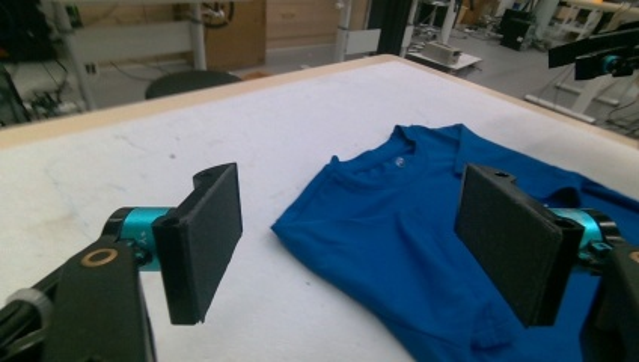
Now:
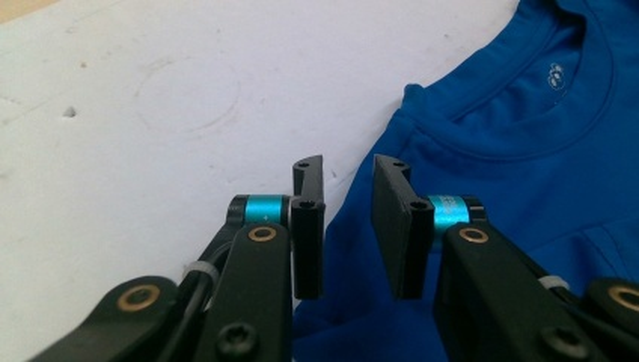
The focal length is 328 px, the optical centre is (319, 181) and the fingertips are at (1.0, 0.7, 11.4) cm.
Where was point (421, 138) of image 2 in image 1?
[334, 174]
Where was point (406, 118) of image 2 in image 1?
[329, 166]
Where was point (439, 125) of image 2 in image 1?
[344, 172]
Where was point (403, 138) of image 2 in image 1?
[327, 174]
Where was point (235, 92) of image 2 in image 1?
[253, 156]
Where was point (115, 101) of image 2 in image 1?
[194, 154]
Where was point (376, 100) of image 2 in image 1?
[319, 164]
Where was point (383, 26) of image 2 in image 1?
[326, 137]
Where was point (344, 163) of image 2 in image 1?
[301, 185]
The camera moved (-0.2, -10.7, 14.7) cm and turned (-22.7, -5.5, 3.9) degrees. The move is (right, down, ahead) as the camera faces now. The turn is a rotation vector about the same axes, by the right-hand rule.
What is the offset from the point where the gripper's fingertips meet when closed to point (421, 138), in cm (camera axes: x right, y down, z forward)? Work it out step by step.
Same point in image 1: (334, 174)
Lens distortion: small
Without the rotation = (334, 174) rotated by (22.7, 5.5, -3.9) degrees = (364, 32)
Disparity in y = 32 - 138 = -106 px
Pixels from centre = 32 - 181 = -149 px
Depth = (focal length * move down - pixels from centre * move ahead) / disparity = (328 * (-10.7) - (-149) * 14.7) / (-106) = (-3509.6 - (-2190.3)) / (-106) = -1319.3 / (-106) = 12.4 cm
Right of the camera = (x - centre x) * depth / focal length = (421 - 319) * 12.4 / 328 = 3.9 cm
Down from the camera = (y - centre y) * depth / focal length = (138 - 181) * 12.4 / 328 = -1.6 cm
From the fingertips = (right, down, depth) - fingertips = (3.9, -1.6, 12.4) - (1.0, 0.7, 11.4) = (2.9, -2.3, 1.0) cm
Between the fingers? no
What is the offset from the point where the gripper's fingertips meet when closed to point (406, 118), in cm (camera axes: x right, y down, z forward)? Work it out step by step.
Same point in image 1: (329, 166)
Lens distortion: small
Without the rotation = (329, 166) rotated by (22.7, 5.5, -3.9) degrees = (358, 23)
Disparity in y = 23 - 118 = -95 px
Pixels from centre = 23 - 181 = -158 px
Depth = (focal length * move down - pixels from centre * move ahead) / disparity = (328 * (-10.7) - (-158) * 14.7) / (-95) = (-3509.6 - (-2322.6)) / (-95) = -1187 / (-95) = 12.5 cm
Right of the camera = (x - centre x) * depth / focal length = (406 - 319) * 12.5 / 328 = 3.3 cm
Down from the camera = (y - centre y) * depth / focal length = (118 - 181) * 12.5 / 328 = -2.4 cm
From the fingertips = (right, down, depth) - fingertips = (3.3, -2.4, 12.5) - (1.0, 0.7, 11.4) = (2.3, -3.1, 1.1) cm
Between the fingers? no
